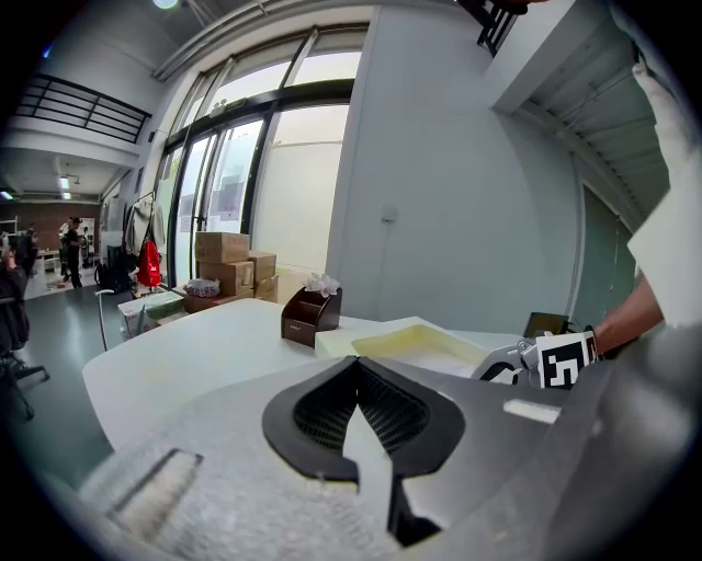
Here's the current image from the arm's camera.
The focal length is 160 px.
[request] How far is the spot at (389, 263) from me, looking through this camera, in m? A rough figure will do.
[reply] 1.05 m.
[request] Estimate, in the real 3D scene, the distance from the spot at (221, 151) to the spot at (389, 263). [m] A rough figure will do.
[reply] 2.37 m.
[request] Estimate how far the spot at (361, 142) lies from the spot at (397, 240) in the physical scene. [m] A rough figure will do.
[reply] 0.74 m.
[request] In this photo, does the spot at (445, 305) lie less than 0.8 m from the point the shot was taken from?
[reply] No.
